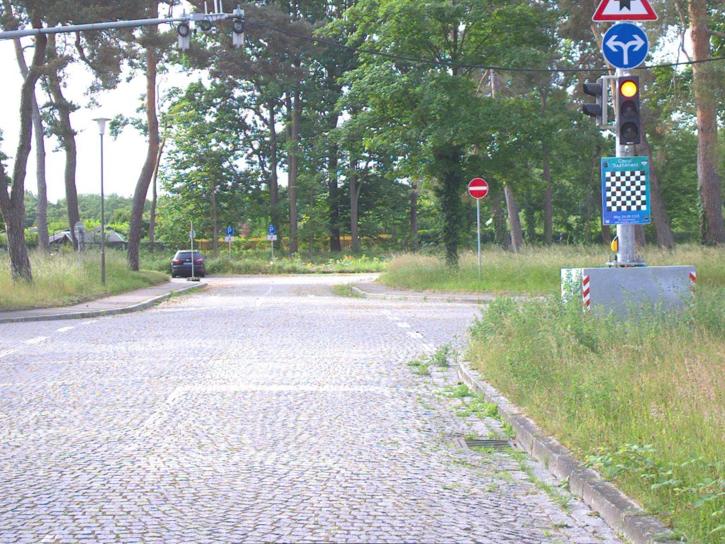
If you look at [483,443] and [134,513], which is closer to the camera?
[134,513]

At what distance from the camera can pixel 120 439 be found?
11998mm

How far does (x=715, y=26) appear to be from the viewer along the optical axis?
141ft

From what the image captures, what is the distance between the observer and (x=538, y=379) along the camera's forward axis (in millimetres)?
15065

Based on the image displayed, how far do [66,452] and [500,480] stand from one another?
10.5ft

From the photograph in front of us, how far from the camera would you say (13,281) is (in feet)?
142

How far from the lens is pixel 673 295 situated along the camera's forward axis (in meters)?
19.2

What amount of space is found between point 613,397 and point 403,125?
39.4 meters

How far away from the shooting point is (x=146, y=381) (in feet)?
57.1

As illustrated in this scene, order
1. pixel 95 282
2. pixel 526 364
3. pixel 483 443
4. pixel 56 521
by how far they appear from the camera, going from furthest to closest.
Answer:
pixel 95 282, pixel 526 364, pixel 483 443, pixel 56 521

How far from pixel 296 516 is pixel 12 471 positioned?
2.61m

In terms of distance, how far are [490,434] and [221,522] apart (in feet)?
16.5

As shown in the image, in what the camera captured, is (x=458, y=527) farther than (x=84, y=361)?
No

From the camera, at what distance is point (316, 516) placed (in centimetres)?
875

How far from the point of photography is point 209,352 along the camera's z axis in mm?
21718

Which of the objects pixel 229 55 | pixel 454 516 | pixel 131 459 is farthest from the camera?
pixel 229 55

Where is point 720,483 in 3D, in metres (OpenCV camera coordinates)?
(1.91, 1.12, 8.32)

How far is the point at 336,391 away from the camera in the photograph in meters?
16.1

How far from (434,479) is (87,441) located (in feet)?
10.4

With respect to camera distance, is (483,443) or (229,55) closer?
(483,443)

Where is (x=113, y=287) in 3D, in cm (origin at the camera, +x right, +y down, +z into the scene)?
(-744, 45, 4631)

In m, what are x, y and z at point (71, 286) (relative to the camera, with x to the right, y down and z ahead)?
(-7.94, 0.39, 42.23)

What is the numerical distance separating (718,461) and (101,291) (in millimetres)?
36575
